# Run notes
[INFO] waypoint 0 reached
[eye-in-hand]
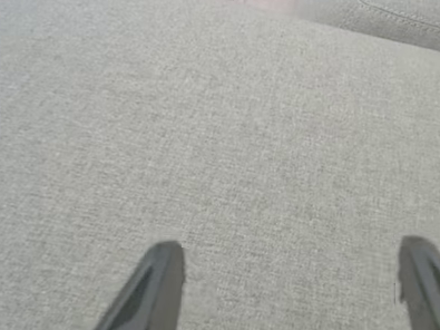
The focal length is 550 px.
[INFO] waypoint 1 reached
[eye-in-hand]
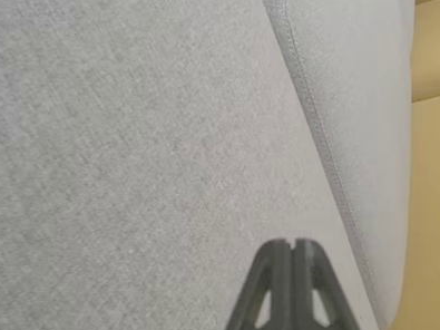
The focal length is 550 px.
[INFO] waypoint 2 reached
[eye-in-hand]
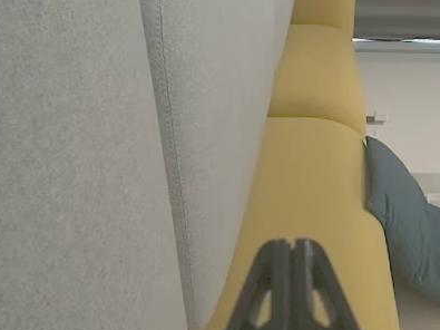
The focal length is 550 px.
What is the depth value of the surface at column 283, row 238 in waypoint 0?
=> 20.8 centimeters
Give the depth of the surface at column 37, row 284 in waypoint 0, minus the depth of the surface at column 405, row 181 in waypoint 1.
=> -76.9 centimeters
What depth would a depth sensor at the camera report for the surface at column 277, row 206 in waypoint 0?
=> 22.2 centimeters
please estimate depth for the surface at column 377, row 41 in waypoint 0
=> 39.7 centimeters
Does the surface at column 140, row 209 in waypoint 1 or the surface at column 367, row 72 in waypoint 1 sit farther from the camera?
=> the surface at column 367, row 72 in waypoint 1
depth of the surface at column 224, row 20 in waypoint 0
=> 38.0 centimeters
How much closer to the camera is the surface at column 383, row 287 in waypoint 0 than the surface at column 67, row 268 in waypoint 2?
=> 7.4 centimeters
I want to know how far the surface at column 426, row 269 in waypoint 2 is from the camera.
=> 135.1 centimeters
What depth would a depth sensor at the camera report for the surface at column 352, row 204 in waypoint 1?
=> 67.7 centimeters
